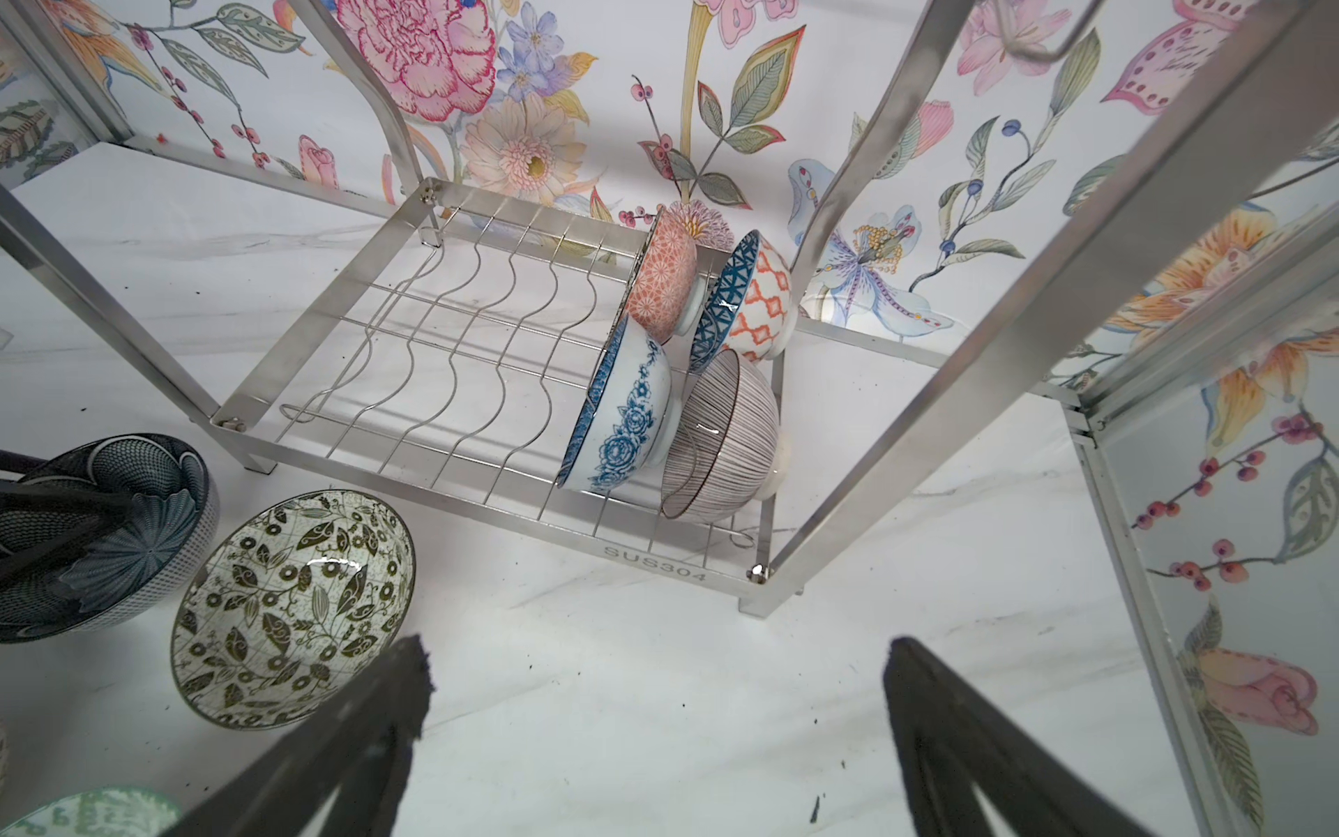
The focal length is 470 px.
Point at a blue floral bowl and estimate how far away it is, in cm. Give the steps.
Pixel: (630, 411)
Opposite edges: (601, 492), (656, 342)
Apparent span = √((656 − 601)² + (492 − 342)²) = 160 px
Real span ≈ 9.3 cm
Depth = focal length × real span ÷ apparent span = 470 × 9.3 ÷ 160 = 27.3 cm
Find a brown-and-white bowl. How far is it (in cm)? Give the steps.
Pixel: (727, 457)
Opposite edges: (707, 522), (756, 369)
Apparent span = √((756 − 707)² + (522 − 369)²) = 161 px
Real span ≈ 9.0 cm
Depth = focal length × real span ÷ apparent span = 470 × 9.0 ÷ 161 = 26.3 cm
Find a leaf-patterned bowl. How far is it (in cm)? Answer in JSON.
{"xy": [295, 602], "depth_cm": 29.6}
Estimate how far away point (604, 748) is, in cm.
28.2
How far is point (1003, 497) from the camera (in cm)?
40.6
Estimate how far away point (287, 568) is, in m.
0.298
